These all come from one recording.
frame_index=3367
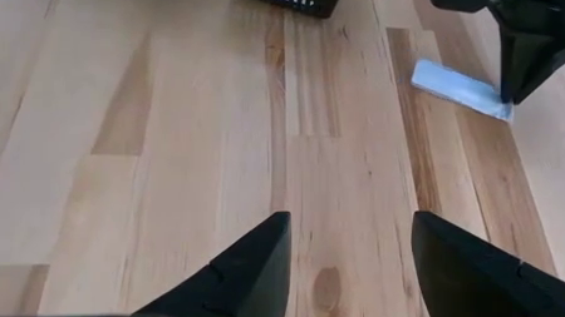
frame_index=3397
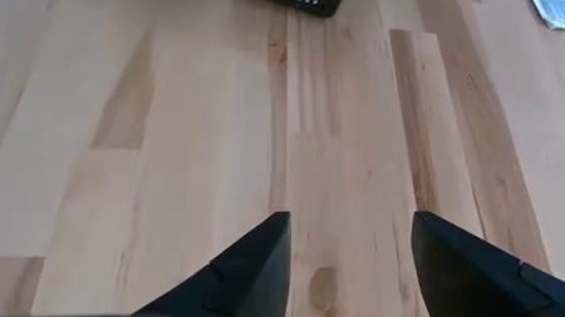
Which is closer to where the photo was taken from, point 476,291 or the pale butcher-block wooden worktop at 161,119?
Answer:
point 476,291
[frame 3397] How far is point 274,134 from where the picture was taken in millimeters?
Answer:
286 mm
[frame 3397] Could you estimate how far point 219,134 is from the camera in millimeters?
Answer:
283 mm
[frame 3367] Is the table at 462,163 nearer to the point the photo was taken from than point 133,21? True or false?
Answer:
true
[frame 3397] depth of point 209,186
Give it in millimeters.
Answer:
264 mm
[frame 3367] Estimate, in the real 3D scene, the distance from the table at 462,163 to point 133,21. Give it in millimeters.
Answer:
274 mm
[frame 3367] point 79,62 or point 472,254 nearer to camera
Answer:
point 472,254
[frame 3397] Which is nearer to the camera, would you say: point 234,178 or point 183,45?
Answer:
point 234,178
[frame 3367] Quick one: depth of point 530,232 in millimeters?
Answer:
262 mm
